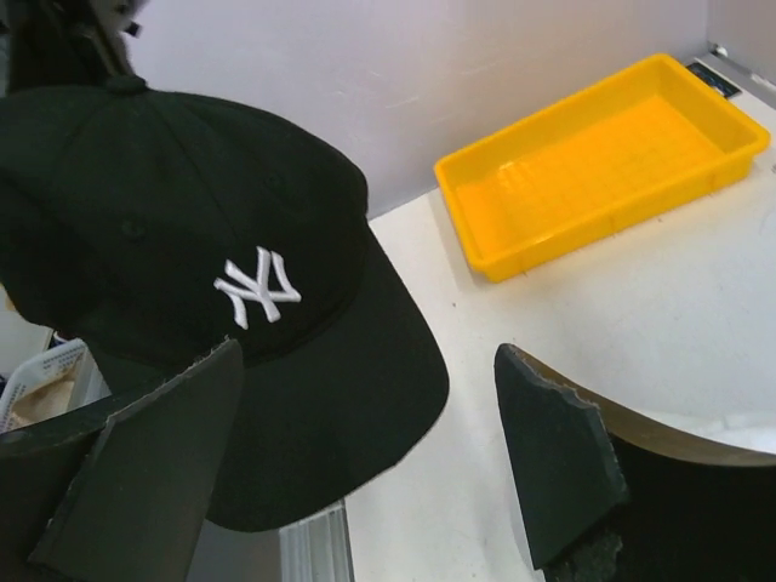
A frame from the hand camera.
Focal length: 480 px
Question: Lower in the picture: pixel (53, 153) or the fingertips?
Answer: The fingertips.

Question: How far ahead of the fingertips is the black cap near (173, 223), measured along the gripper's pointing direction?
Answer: Approx. 65 mm.

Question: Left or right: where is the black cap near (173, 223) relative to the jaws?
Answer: Left.

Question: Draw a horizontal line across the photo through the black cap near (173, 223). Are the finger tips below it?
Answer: Yes.

